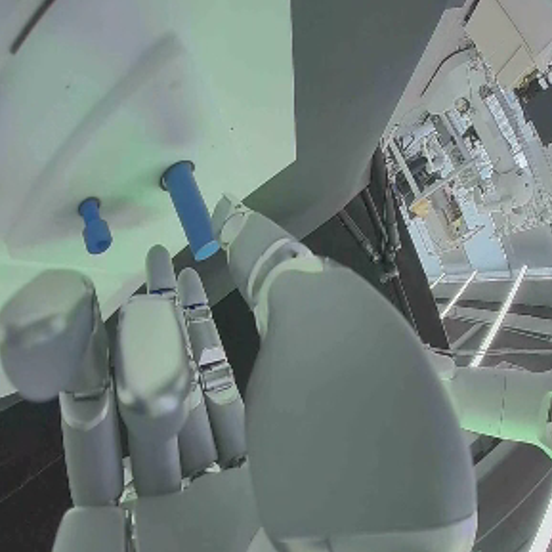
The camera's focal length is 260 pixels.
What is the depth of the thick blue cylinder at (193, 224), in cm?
12.1
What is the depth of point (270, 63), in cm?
11.1
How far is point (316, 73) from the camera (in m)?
0.136
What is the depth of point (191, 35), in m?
0.074
